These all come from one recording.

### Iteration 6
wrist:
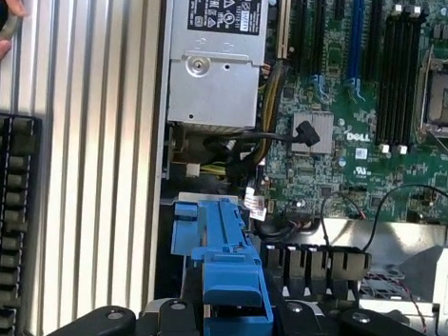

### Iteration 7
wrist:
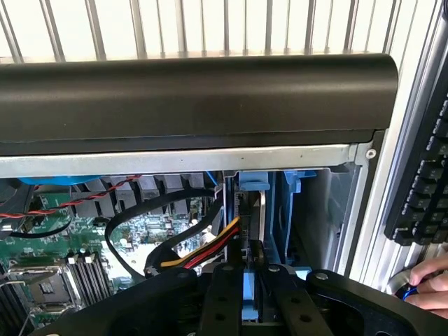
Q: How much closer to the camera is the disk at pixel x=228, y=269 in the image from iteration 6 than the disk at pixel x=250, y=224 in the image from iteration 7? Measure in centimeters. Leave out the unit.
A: 5
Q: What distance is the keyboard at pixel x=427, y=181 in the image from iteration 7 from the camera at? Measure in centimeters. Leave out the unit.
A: 30
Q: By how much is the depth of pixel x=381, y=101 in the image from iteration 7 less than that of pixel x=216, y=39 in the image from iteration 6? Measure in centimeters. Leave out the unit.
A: 15
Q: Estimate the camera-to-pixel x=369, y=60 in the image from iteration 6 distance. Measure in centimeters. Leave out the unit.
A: 42
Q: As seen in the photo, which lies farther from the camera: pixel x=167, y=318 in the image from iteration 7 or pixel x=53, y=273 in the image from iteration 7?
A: pixel x=53, y=273 in the image from iteration 7
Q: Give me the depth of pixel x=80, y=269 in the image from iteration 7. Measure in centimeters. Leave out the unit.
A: 35
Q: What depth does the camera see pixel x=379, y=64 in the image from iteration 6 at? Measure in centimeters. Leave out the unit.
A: 43
